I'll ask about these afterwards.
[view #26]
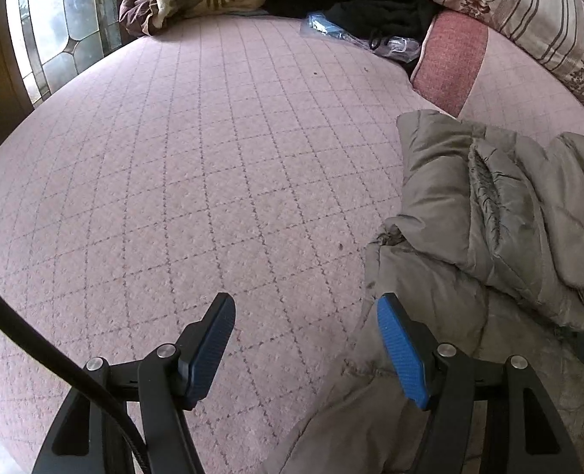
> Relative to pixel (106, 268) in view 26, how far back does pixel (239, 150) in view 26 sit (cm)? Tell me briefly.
It's 7.5 cm farther away.
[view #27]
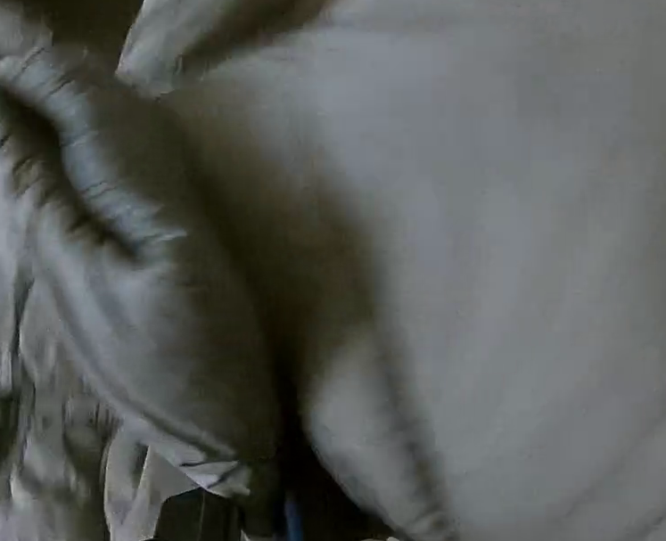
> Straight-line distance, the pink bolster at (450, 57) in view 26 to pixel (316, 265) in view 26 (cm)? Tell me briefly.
Roughly 46.4 cm in a straight line.
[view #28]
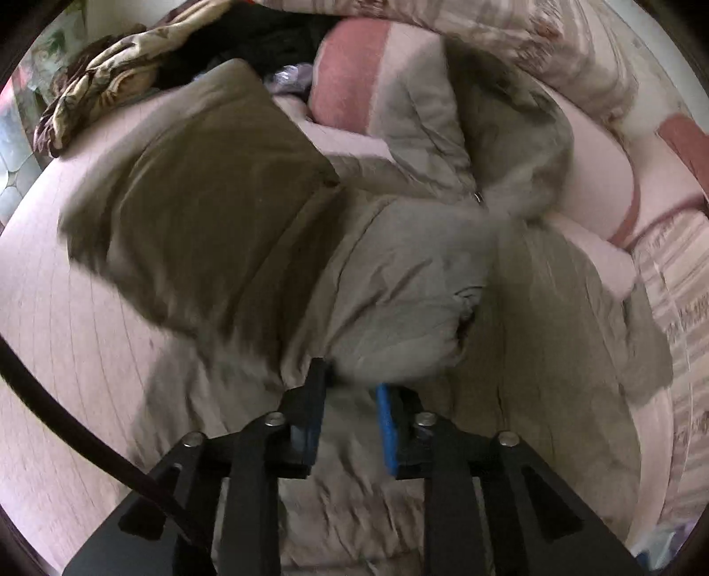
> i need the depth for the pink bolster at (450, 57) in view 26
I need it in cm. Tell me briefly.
33.5 cm.
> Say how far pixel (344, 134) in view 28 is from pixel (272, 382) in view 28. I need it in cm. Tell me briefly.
Roughly 37.2 cm in a straight line.
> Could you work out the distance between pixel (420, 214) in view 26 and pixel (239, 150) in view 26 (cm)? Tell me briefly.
Just about 16.3 cm.
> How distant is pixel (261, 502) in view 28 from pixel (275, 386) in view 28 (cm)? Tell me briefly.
roughly 10.0 cm
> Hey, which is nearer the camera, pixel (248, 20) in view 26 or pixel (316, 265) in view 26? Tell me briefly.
Pixel (316, 265) in view 26 sits closer.
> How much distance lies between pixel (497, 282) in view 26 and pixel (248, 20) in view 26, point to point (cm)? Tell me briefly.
Somewhere around 57.3 cm.
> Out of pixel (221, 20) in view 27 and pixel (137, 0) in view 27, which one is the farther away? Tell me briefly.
It's pixel (137, 0) in view 27.
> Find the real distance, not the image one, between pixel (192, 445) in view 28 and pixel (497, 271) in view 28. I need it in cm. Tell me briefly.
Just about 24.7 cm.
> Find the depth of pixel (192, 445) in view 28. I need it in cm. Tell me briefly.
6.3 cm, roughly.
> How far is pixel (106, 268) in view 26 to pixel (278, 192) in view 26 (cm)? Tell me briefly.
It's about 14.6 cm.
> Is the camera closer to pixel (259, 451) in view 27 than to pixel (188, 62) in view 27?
Yep
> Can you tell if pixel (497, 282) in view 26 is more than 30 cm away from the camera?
Nope
